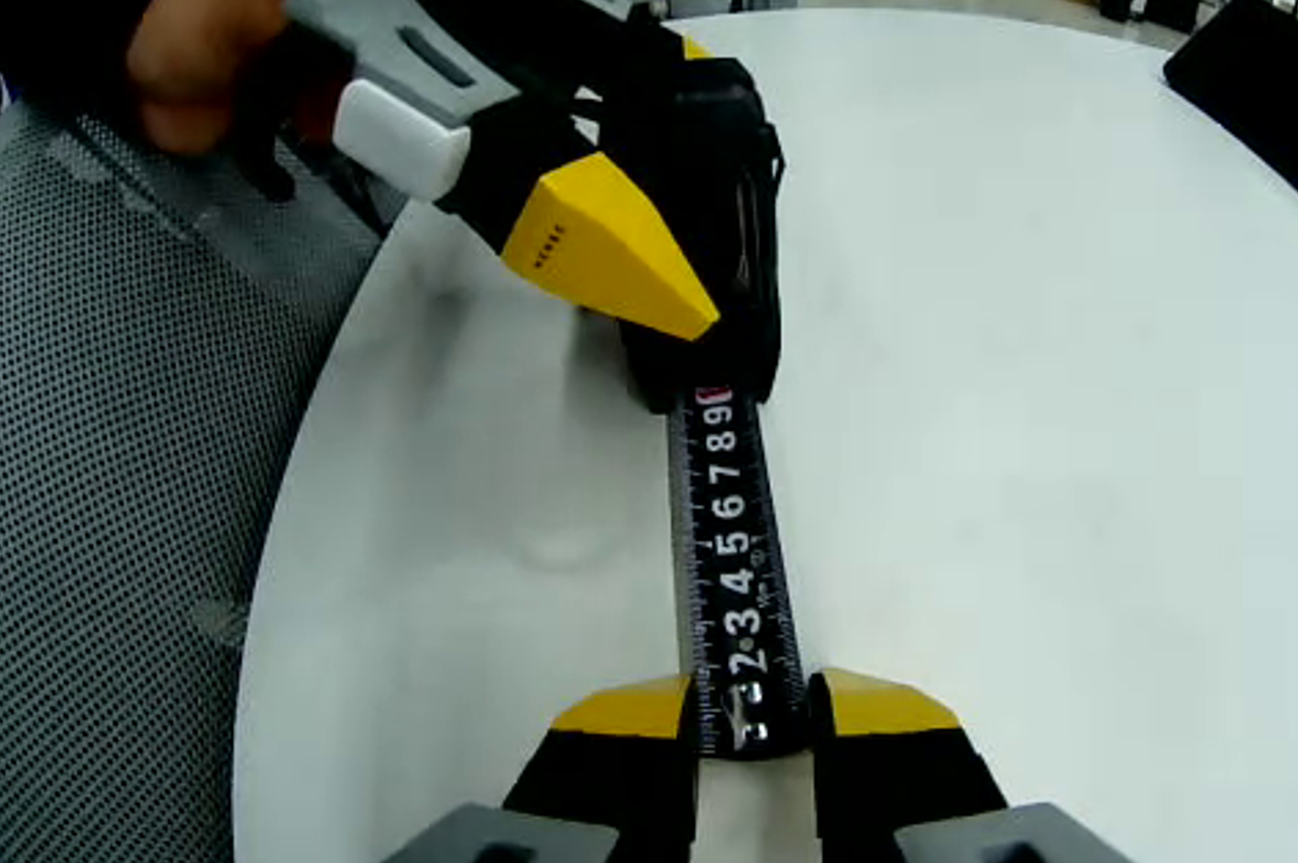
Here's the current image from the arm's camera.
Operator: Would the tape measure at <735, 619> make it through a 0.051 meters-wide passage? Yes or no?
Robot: yes
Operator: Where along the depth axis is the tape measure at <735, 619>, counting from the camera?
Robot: Maybe 4.8 inches.
